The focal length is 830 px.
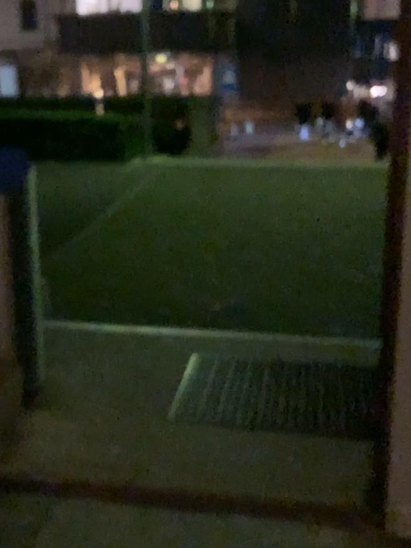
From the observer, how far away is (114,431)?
10.7 feet

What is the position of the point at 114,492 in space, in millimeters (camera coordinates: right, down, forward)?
(-306, 732, 2806)

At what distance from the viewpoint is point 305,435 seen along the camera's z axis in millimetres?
3197

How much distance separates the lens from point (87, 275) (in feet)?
15.9

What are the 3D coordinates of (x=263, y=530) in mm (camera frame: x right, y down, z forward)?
(177, 793, 2634)

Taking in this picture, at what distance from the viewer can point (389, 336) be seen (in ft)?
8.28

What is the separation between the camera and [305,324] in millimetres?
4351

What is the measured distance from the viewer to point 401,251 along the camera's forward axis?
2.45 meters

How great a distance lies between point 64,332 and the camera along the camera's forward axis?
431 cm

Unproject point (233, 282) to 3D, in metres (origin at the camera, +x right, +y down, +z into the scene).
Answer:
(0.15, 0.05, 4.60)

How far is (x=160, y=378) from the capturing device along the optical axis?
3755 millimetres

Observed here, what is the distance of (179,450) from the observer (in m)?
3.09
